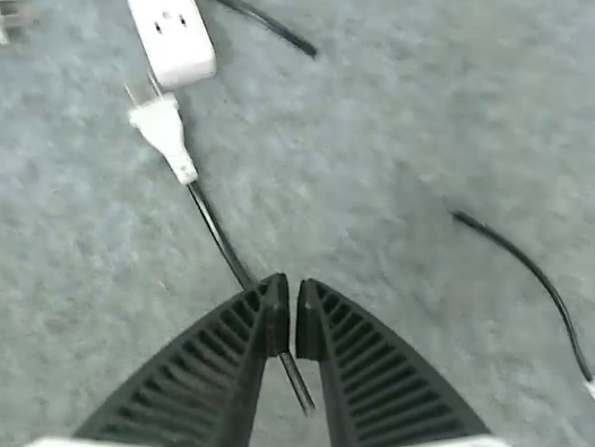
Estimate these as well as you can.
<question>Give me the depth of the mat at 503,74.</question>
<answer>291 millimeters</answer>
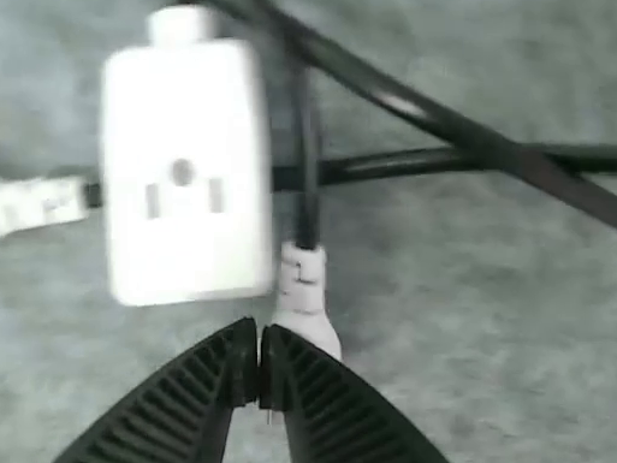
<question>Give me the depth of the white two-prong plug at 301,295.</question>
<answer>126 millimeters</answer>
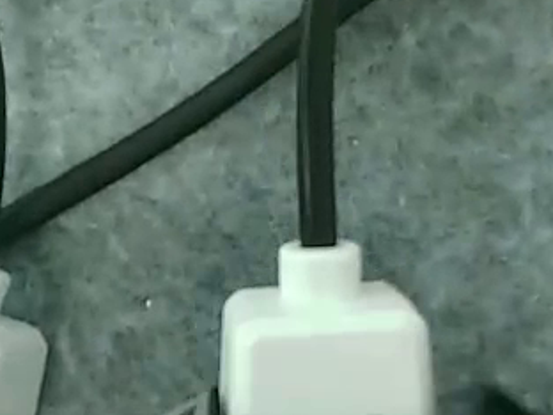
<question>Give me the depth of the spot at pixel 22,392.</question>
<answer>125 millimeters</answer>
